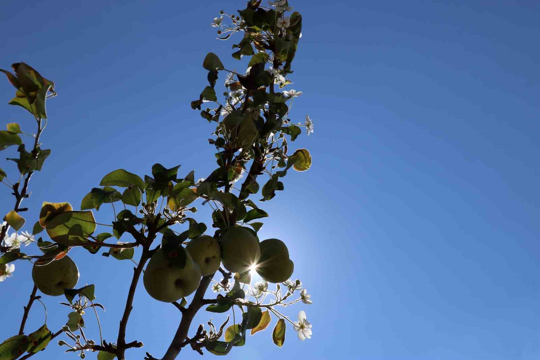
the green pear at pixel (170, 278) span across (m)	0.070
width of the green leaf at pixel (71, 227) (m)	0.041
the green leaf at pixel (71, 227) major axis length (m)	0.060
